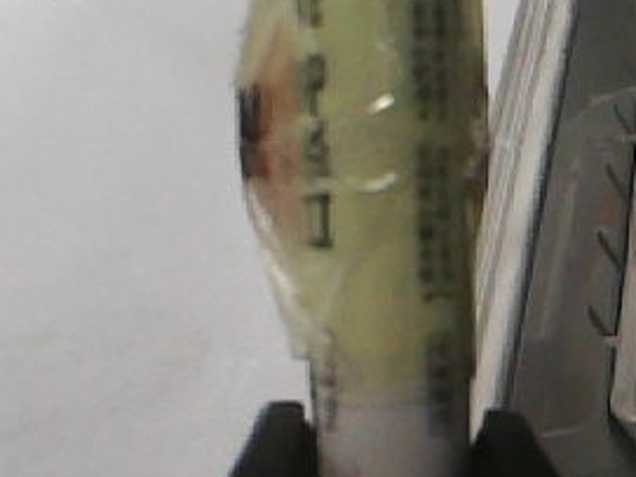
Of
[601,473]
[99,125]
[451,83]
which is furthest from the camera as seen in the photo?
[601,473]

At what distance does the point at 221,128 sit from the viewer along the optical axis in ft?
1.032

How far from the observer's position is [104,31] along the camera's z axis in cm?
32.6

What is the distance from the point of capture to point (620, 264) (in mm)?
489

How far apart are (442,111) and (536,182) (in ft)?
0.746

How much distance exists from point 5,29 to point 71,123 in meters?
0.037

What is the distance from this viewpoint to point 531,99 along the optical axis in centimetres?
34.5

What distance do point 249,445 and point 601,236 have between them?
39.6 cm

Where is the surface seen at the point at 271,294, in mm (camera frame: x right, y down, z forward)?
(-11, 14, 286)

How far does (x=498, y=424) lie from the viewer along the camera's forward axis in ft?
0.359

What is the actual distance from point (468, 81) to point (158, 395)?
0.572 feet

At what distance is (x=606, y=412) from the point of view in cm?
44.3

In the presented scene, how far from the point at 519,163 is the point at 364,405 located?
23.3 centimetres

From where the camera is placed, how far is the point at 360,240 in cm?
10.1

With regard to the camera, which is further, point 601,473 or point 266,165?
point 601,473

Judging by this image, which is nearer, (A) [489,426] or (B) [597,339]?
(A) [489,426]

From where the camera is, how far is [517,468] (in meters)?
0.099

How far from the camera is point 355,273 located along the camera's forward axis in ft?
0.335

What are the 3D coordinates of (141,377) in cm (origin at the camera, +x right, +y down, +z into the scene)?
(-3.9, 3.1, 26.5)

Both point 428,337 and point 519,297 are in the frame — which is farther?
point 519,297

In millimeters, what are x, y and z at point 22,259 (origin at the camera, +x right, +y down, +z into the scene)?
(-69, 5, 277)

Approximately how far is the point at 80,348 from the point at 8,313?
0.72 inches

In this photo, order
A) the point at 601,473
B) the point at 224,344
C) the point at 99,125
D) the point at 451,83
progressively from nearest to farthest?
the point at 451,83 → the point at 224,344 → the point at 99,125 → the point at 601,473
